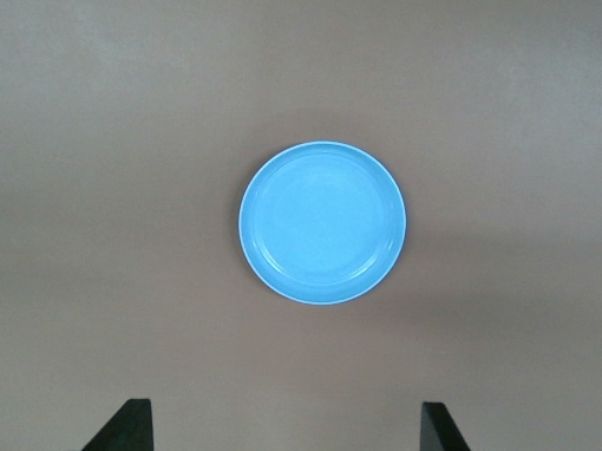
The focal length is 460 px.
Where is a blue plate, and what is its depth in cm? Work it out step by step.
Position in the image: (322, 210)
Opposite edges: (240, 222), (405, 222)
Size in the image = 405 - 240 = 165 px
Physical size ≈ 19.7 cm
Depth = focal length · physical size / size in the image = 460 · 19.7 / 165 = 54.9 cm
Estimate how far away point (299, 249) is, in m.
0.56
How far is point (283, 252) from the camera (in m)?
0.56
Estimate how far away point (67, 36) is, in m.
0.50
